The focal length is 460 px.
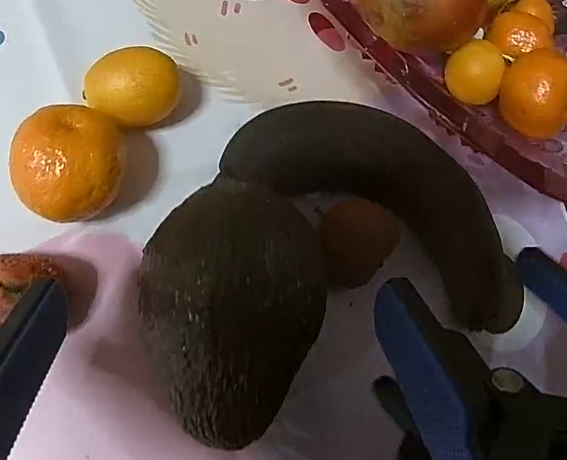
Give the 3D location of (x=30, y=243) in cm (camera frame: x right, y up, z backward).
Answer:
(-9.0, -0.7, -14.9)

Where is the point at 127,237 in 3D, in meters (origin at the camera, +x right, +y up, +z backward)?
(-0.056, -0.003, -0.161)

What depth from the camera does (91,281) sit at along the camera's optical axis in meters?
0.15

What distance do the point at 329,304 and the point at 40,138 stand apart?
4.71 inches

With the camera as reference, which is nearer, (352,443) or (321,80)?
(352,443)

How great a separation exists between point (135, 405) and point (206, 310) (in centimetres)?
5.9

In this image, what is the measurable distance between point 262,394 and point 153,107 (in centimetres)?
10.4

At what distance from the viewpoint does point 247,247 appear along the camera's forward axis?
0.395 feet

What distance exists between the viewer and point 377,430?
0.17 m

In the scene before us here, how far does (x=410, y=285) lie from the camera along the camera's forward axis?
11.3 cm

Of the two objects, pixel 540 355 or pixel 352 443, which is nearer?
pixel 352 443

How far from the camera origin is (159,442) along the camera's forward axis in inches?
5.72

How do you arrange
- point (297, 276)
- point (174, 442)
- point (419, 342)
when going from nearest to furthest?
point (419, 342) < point (297, 276) < point (174, 442)

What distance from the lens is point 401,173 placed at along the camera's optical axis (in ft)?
0.57

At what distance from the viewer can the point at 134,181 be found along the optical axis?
167 mm

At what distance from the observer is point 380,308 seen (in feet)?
0.38

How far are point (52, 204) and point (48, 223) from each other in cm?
2.6

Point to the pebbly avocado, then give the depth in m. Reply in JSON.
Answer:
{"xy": [231, 315], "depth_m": 0.116}
